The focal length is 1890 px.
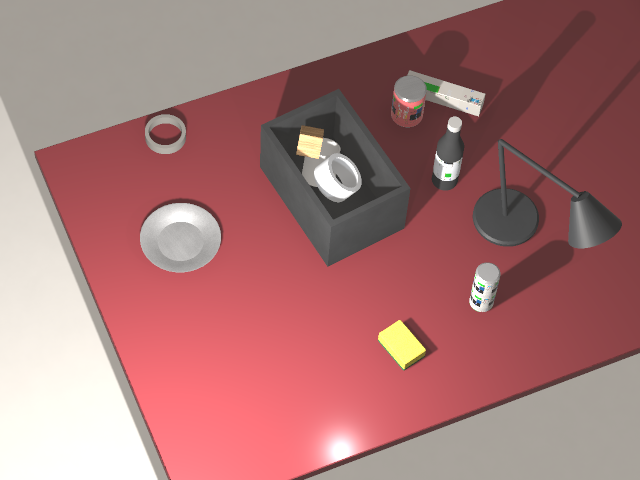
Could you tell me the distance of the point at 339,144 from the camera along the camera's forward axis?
14.200 feet

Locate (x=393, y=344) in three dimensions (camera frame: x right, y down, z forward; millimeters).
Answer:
(157, 223, 4043)

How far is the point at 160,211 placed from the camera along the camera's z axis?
13.796 ft

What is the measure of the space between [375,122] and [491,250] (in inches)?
16.59

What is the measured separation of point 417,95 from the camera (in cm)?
428.2

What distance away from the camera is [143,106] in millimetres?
5335

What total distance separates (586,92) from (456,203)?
0.45 m

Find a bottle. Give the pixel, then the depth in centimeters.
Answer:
[448,156], 416.6 centimeters

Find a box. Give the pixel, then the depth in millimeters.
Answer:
(452, 94), 4371 millimeters

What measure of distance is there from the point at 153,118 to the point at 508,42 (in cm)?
87.0

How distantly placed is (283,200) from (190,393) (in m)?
0.52

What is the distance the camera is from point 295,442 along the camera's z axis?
3.95 metres

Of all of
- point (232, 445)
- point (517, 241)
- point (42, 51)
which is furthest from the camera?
point (42, 51)

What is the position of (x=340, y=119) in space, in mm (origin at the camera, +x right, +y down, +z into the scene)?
(46, -271, 4248)

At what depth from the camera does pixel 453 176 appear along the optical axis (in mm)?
4240

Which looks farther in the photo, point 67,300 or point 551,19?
point 67,300

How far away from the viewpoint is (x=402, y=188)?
4.08 metres

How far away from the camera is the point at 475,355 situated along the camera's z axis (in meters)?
4.08

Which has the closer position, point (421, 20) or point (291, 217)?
point (291, 217)
